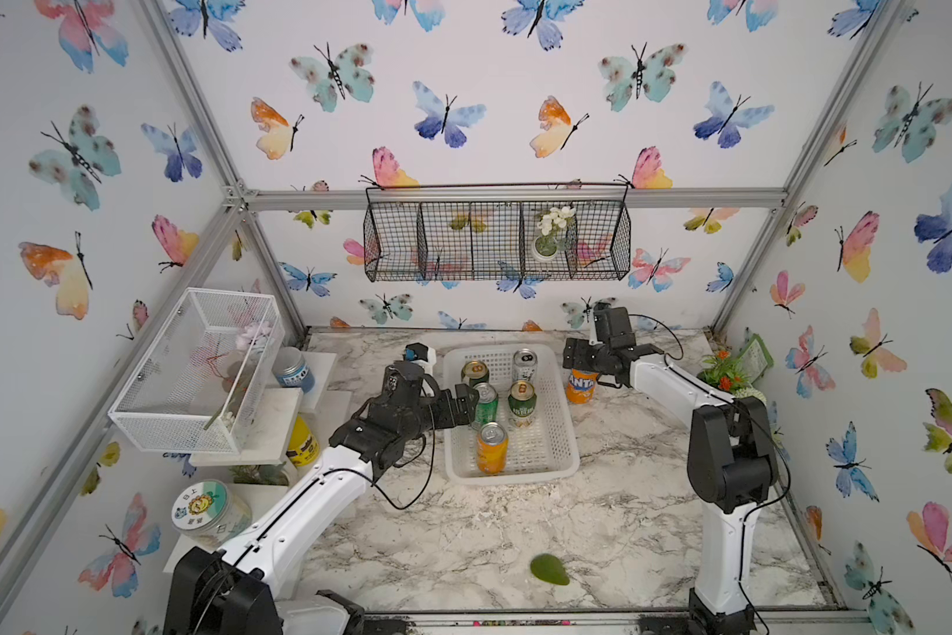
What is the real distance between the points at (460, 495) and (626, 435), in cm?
40.7
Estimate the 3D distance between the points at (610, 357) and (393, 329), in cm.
68.4
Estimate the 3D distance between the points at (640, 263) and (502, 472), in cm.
62.0
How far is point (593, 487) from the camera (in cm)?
94.3
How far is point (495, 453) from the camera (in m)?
0.90
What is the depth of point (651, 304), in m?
1.18
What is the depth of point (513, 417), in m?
0.99
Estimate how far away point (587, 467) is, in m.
0.97
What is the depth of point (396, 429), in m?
0.61
